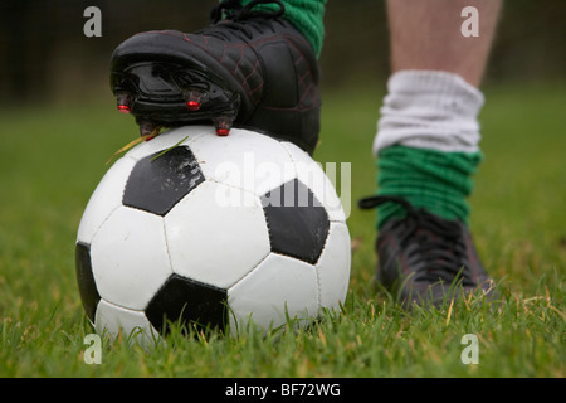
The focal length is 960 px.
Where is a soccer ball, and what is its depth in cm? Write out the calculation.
Pixel: (211, 237)
Edge pixels: (76, 249), (345, 224)
Size in the image = √((345 − 76)² + (249 − 224)²) = 270 px
Real size ≈ 22.3 cm
Depth = focal length × real size ÷ size in the image = 960 × 22.3 ÷ 270 = 79.3 cm
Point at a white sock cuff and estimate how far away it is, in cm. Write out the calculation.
Pixel: (430, 112)
Edge pixels: (381, 112), (478, 113)
Size in the image = √((478 − 381)² + (113 − 112)²) = 97 px
Real size ≈ 10.0 cm
Depth = focal length × real size ÷ size in the image = 960 × 10.0 ÷ 97 = 99.0 cm
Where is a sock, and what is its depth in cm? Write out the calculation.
Pixel: (428, 144)
Edge pixels: (424, 207), (433, 72)
Size in the image = √((433 − 424)² + (207 − 72)²) = 135 px
Real size ≈ 13.9 cm
Depth = focal length × real size ÷ size in the image = 960 × 13.9 ÷ 135 = 98.8 cm
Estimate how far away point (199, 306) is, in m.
0.780
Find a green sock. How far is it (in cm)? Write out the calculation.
Pixel: (425, 180)
Edge pixels: (377, 179), (472, 183)
Size in the image = √((472 − 377)² + (183 − 179)²) = 95 px
Real size ≈ 9.8 cm
Depth = focal length × real size ÷ size in the image = 960 × 9.8 ÷ 95 = 99.0 cm
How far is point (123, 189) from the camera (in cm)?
81.1
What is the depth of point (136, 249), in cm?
78.6
